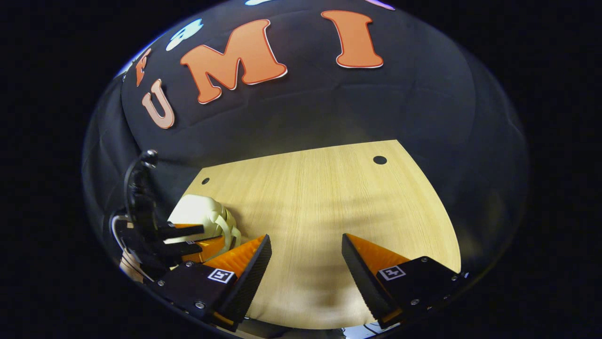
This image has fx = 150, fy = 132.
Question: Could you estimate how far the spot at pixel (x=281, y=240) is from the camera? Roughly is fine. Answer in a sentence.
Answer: From the lens, the spot at pixel (x=281, y=240) is about 38 cm away.

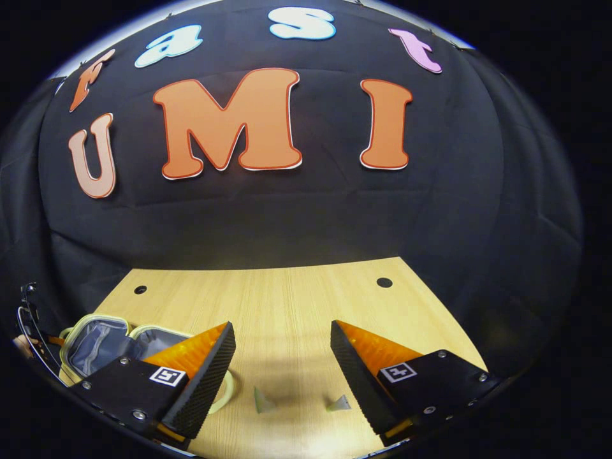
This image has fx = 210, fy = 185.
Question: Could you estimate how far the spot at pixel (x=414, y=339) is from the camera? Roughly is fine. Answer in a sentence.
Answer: From the lens, the spot at pixel (x=414, y=339) is about 38 cm away.

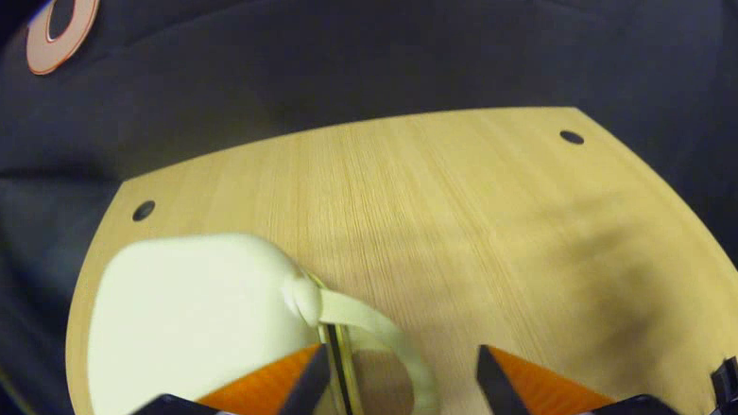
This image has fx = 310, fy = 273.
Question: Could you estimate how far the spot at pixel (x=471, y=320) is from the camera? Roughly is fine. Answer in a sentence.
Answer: From the lens, the spot at pixel (x=471, y=320) is about 26 cm away.

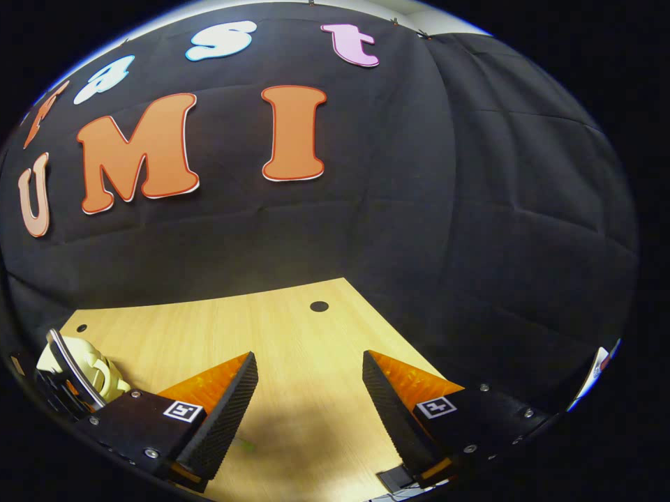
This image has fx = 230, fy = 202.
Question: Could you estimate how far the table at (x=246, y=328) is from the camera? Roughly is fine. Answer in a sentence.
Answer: From the lens, the table at (x=246, y=328) is about 49 cm away.

